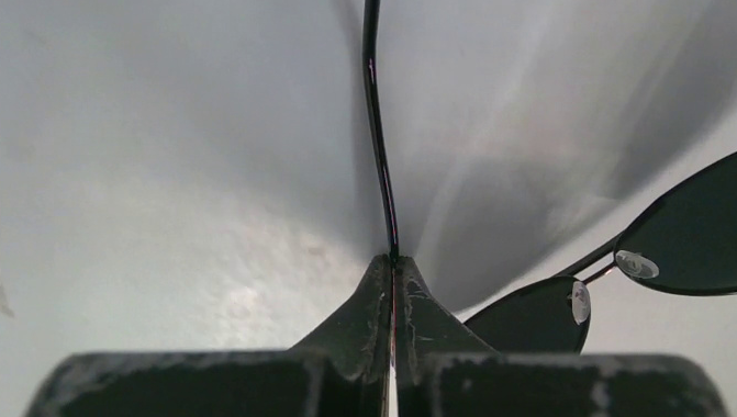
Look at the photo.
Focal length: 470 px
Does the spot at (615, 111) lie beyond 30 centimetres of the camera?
No.
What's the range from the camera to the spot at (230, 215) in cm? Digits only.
12.8
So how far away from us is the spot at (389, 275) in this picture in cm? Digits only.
12.4
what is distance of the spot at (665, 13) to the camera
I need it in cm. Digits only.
11.1
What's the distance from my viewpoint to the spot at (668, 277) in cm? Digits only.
12.8
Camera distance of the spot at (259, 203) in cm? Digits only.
12.7
